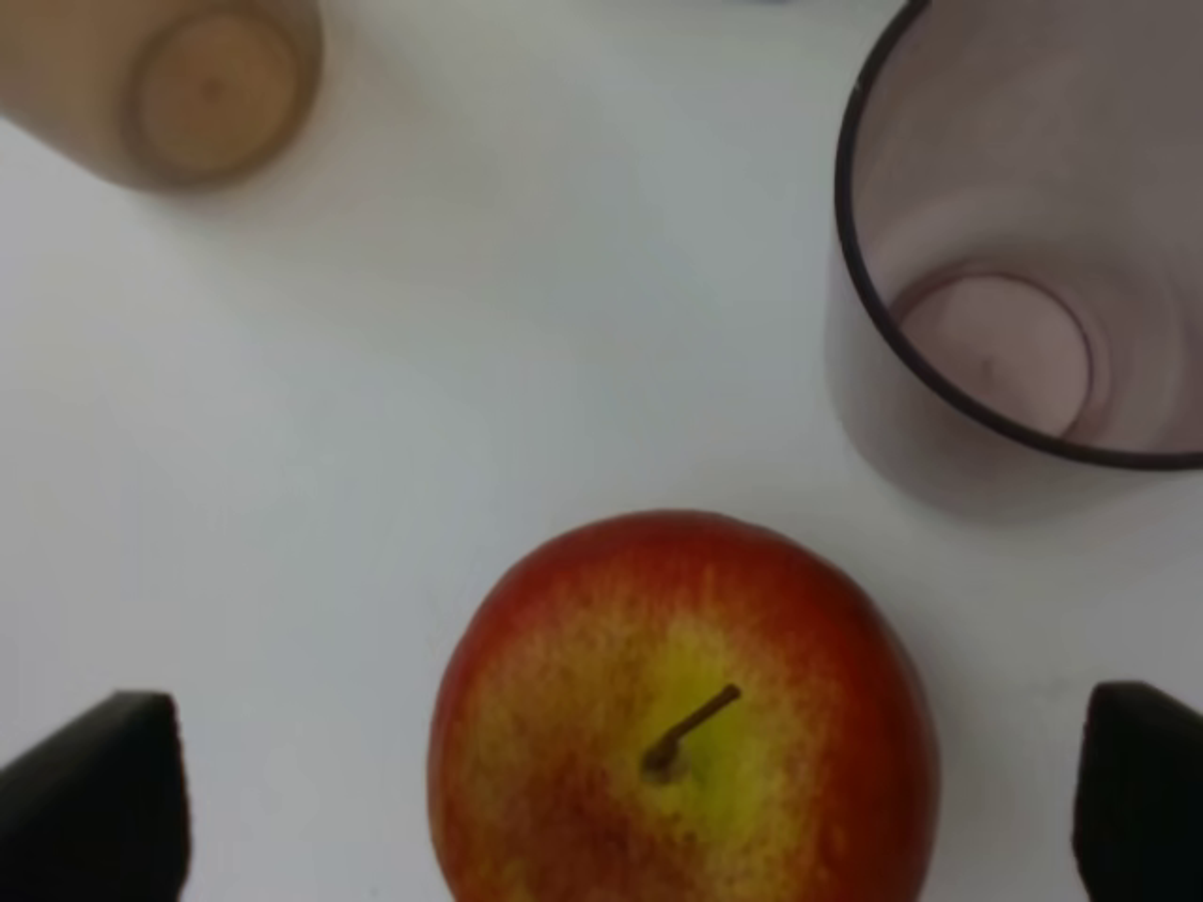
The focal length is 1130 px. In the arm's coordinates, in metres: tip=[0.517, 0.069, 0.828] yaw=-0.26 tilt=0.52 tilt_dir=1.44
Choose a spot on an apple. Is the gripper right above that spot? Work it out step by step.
Apple: pixel (683, 713)
Where the gripper would land: (657, 707)
Error right in the image ≈ 0.003 m
Error up in the image ≈ -0.001 m
Image right, in the arm's axes = (cos(yaw), sin(yaw)) = (cos(-0.26), sin(-0.26)) = (0.966, -0.257)
Image up, in the arm's axes = (-sin(yaw), cos(yaw)) = (0.257, 0.966)
Move = error right × image right + error up × image up = 0.003 × (0.966, -0.257) + (-0.001) × (0.257, 0.966) = (0.003, -0.002) m
New position = tip + move = (0.517, 0.069) + (0.003, -0.002) = (0.520, 0.067) m
Length of the move = √(0.003² + (-0.002)²) = 0.004 m
Lined up (within 0.02 m)? 0.004 < 0.02, so yes
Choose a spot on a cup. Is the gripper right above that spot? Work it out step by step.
Cup: pixel (156, 93)
Where the gripper would land: (657, 707)
Error right in the image ≈ -0.098 m
Error up in the image ≈ 0.117 m
Image right, in the arm's axes = (cos(yaw), sin(yaw)) = (cos(-0.26), sin(-0.26)) = (0.966, -0.257)
Image up, in the arm's axes = (-sin(yaw), cos(yaw)) = (0.257, 0.966)
Move = error right × image right + error up × image up = -0.098 × (0.966, -0.257) + 0.117 × (0.257, 0.966) = (-0.065, 0.138) m
New position = tip + move = (0.517, 0.069) + (-0.065, 0.138) = (0.452, 0.207) m
Length of the move = √((-0.065)² + 0.138²) = 0.153 m
Lined up (within 0.02 m)? 0.153 ≥ 0.02, so no
